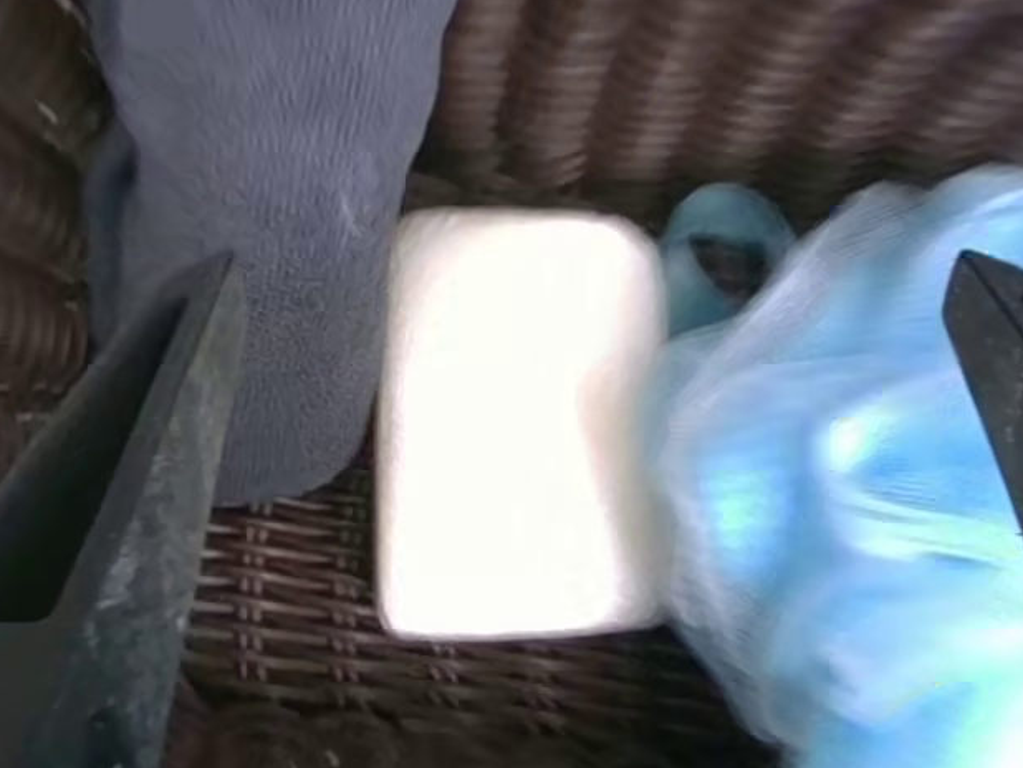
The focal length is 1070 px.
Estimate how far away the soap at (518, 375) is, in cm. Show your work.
True size ≈ 10.0 cm
Edge pixels: (512, 639), (523, 209)
Size in pixels = sqrt((523 - 512)^2 + (639 - 209)^2) = 430 px
Distance = focal length * true size / size in pixels = 1070 * 10.0 / 430 = 24.9 cm
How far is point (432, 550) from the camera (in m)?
0.240
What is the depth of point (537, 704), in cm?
24.4
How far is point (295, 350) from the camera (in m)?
0.187
